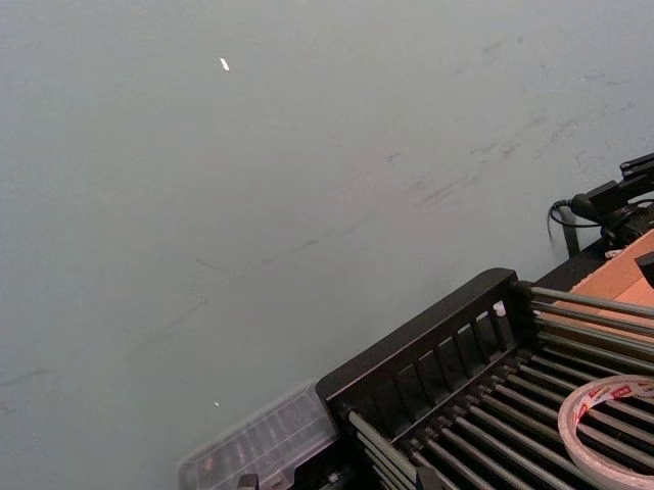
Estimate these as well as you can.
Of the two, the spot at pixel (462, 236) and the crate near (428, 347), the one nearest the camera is the crate near (428, 347).
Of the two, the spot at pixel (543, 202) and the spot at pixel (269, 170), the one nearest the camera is the spot at pixel (269, 170).
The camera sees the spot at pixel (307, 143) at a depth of 440 mm.
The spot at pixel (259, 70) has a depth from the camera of 395 mm.
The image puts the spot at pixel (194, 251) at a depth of 430 mm.
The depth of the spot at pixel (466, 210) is 557 mm.
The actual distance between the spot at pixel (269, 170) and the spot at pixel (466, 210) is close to 283 mm.
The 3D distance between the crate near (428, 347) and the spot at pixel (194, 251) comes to 263 mm.
